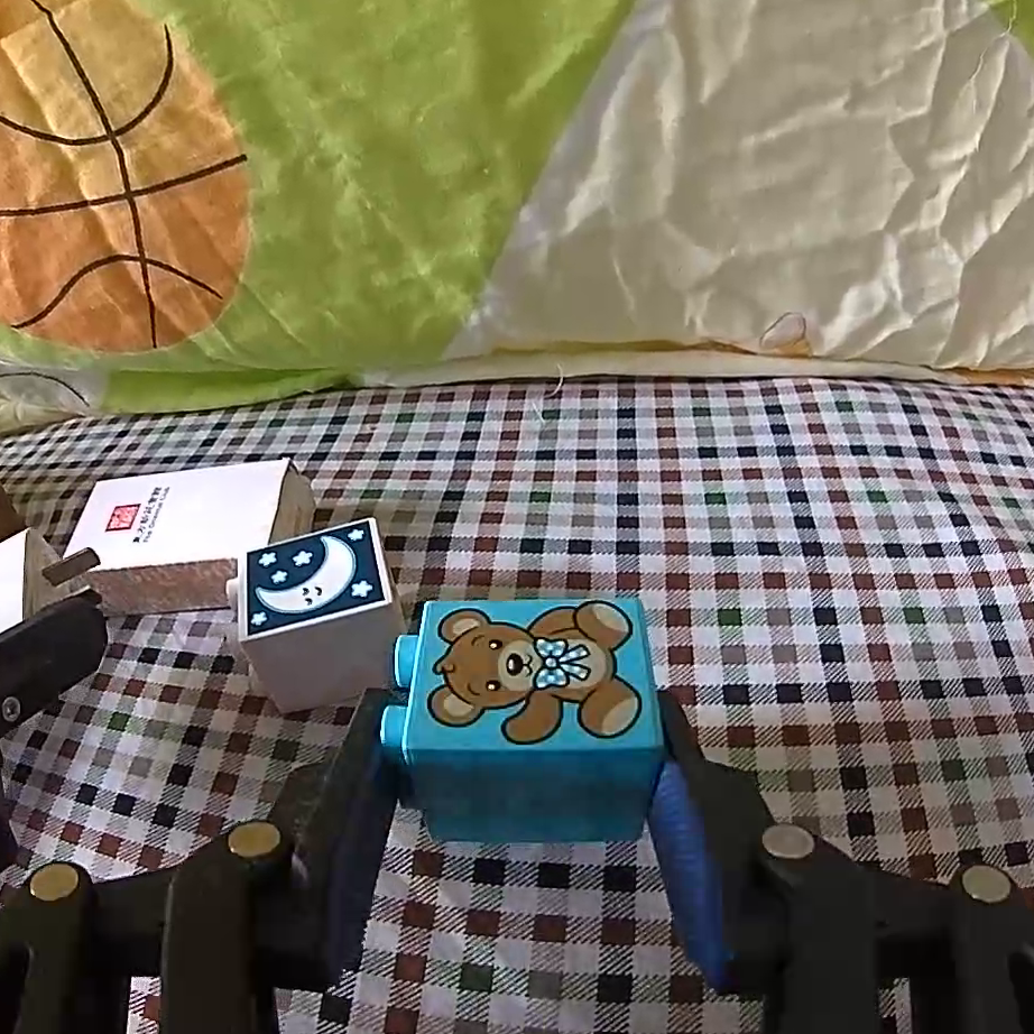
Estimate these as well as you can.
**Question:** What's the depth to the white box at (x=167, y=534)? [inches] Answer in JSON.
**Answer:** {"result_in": 7.2}

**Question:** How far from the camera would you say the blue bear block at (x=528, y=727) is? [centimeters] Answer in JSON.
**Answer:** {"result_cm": 9.6}

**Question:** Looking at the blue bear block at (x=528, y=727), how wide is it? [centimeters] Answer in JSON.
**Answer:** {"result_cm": 4.2}

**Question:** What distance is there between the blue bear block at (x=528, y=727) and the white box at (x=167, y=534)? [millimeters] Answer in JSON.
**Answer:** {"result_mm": 138}

